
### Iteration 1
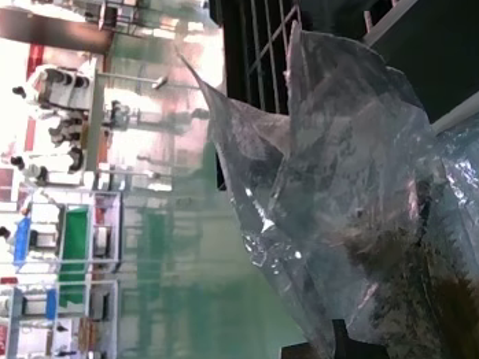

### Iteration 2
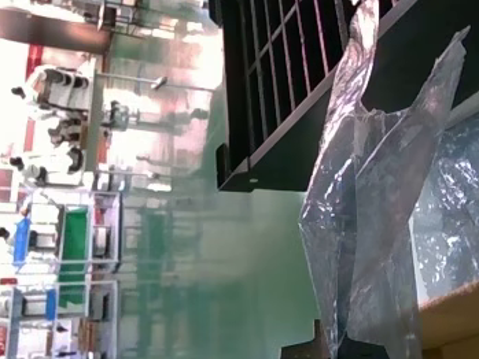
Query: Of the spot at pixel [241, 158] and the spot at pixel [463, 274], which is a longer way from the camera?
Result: The spot at pixel [241, 158].
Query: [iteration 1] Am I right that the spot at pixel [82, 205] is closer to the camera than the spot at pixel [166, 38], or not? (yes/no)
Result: No.
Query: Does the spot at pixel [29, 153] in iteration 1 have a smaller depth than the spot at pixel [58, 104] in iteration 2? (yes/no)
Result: No.
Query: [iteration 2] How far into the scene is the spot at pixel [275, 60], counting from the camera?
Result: Approximately 0.66 m.
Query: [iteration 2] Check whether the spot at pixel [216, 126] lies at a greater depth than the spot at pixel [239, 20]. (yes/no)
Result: Yes.
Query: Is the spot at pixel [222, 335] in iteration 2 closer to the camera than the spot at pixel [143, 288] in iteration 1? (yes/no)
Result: Yes.
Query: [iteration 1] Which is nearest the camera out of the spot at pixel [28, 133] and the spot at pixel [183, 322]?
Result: The spot at pixel [183, 322].
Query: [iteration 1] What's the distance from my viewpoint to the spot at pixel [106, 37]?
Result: Approximately 7.87 m.
